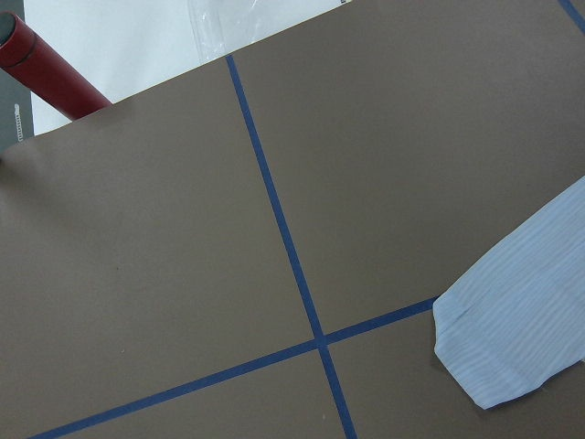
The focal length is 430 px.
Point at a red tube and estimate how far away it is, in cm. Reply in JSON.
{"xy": [50, 74], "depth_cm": 56.7}
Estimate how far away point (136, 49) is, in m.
0.765
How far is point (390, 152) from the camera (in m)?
0.486
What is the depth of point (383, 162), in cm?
48.4
